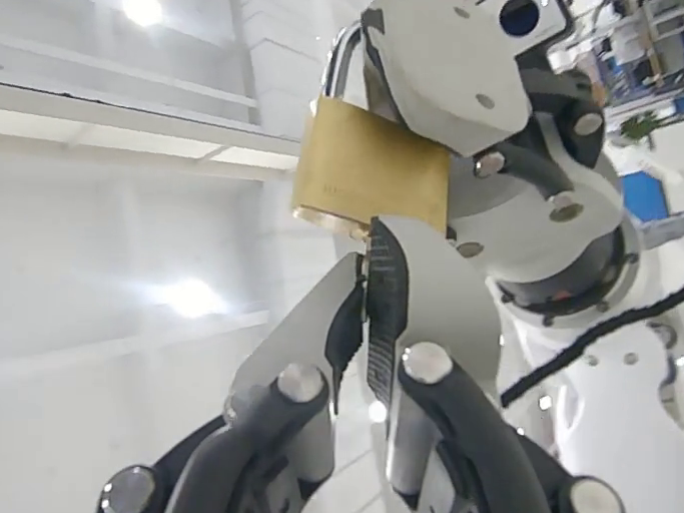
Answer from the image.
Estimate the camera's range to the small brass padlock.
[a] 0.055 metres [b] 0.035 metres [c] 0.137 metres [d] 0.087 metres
[c]
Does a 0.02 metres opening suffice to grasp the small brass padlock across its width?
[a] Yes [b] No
[b]
